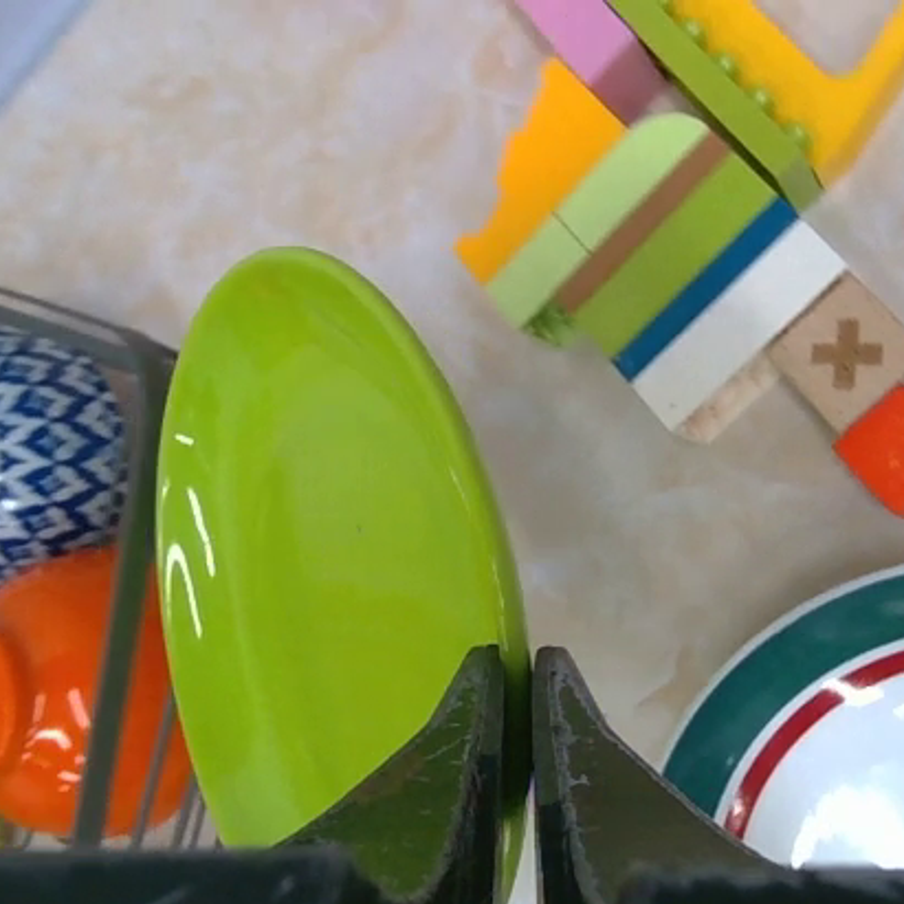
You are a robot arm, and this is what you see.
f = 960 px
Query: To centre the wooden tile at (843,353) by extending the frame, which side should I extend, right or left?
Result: right
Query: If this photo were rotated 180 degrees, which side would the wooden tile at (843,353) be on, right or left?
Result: left
